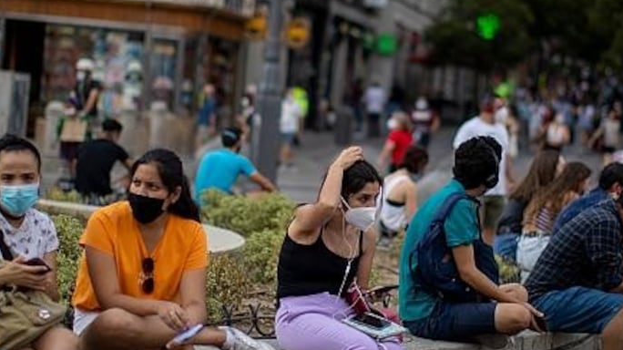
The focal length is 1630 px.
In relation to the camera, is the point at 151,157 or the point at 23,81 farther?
the point at 23,81

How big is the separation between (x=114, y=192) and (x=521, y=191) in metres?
5.41

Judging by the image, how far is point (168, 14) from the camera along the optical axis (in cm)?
3539

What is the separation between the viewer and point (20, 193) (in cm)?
640

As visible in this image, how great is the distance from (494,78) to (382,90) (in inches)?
524

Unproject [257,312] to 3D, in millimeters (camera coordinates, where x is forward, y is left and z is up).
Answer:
(8444, 280, -710)

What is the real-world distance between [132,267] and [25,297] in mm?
511

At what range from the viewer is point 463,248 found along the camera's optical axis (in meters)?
7.96

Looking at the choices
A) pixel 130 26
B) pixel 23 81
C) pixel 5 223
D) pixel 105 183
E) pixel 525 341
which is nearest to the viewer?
pixel 5 223

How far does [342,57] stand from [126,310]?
4593cm

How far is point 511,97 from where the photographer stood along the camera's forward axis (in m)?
62.3

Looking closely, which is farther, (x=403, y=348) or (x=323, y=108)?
(x=323, y=108)

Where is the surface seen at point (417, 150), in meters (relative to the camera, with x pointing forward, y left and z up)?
(14.94, -0.98, 0.22)

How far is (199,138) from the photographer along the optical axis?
115 feet

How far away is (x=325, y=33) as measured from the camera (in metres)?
49.4

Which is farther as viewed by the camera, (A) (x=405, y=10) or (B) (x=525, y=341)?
(A) (x=405, y=10)

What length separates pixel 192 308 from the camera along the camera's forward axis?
6.64m

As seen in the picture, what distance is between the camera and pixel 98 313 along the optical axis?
6.52m

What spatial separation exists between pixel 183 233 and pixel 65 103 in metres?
26.9

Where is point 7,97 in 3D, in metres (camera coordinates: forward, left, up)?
(22.59, 4.18, 1.06)

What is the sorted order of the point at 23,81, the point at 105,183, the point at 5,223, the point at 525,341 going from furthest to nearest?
1. the point at 23,81
2. the point at 105,183
3. the point at 525,341
4. the point at 5,223

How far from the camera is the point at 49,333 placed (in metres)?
6.25

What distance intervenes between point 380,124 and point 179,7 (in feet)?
45.3
